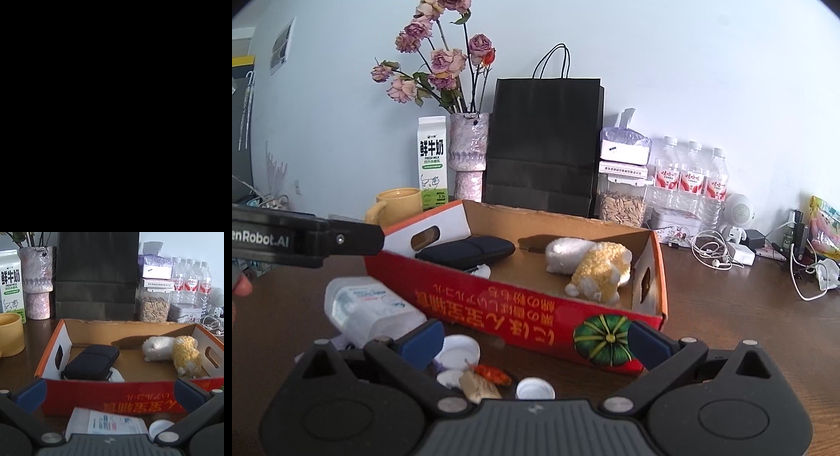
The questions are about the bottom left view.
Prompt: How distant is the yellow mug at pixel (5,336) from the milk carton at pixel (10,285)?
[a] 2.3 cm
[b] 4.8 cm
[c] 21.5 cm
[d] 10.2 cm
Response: [c] 21.5 cm

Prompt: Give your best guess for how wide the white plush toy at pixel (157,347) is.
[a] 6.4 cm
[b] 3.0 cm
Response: [a] 6.4 cm

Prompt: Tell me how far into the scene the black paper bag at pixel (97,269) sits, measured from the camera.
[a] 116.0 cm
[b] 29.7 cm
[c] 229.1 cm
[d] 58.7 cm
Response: [d] 58.7 cm

